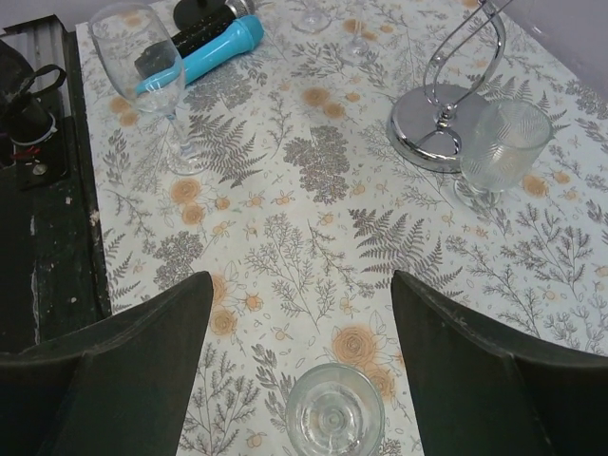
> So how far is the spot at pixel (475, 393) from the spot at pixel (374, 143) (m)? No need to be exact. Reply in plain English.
The spot at pixel (475, 393) and the spot at pixel (374, 143) are 0.46 meters apart.
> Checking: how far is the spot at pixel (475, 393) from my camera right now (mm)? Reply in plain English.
In this image, the depth of the spot at pixel (475, 393) is roughly 78 millimeters.
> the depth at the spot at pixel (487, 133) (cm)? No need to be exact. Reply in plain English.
The z-distance from the camera to the spot at pixel (487, 133) is 36 centimeters.
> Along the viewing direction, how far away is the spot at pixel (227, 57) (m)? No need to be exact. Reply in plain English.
From the viewpoint of this photo, the spot at pixel (227, 57) is 0.59 meters away.
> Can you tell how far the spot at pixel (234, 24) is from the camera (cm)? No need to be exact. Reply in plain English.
The spot at pixel (234, 24) appears at a camera distance of 59 centimeters.
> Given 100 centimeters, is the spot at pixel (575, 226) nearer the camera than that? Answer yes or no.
yes
